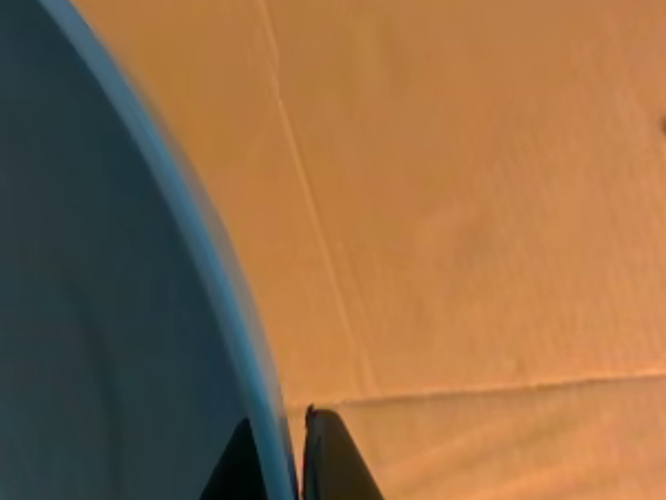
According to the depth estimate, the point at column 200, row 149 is 18.0in from the camera.
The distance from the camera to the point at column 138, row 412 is 5.0in.
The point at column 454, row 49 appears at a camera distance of 14.6in.
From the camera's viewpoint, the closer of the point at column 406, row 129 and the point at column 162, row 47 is the point at column 406, row 129.
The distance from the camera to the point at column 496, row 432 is 16.1in.
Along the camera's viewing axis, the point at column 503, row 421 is 16.0in out.
